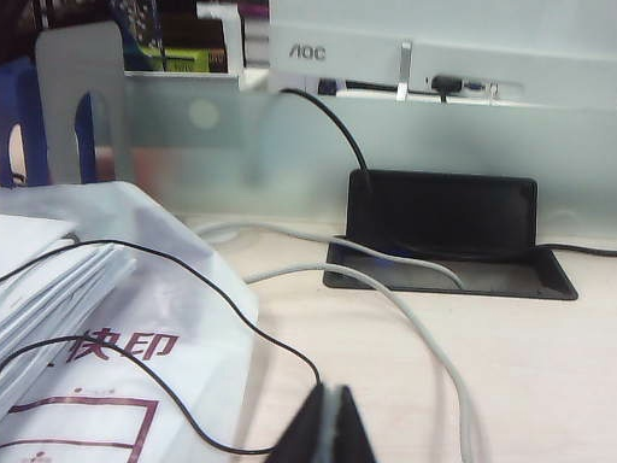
<question>Compared with the jaws, is the white bag located at (122, 368) on the left or the right?</question>
<answer>left</answer>
<question>Tell me the distance from the viewpoint to the white bag located at (122, 368).</question>
<answer>38.6 cm</answer>
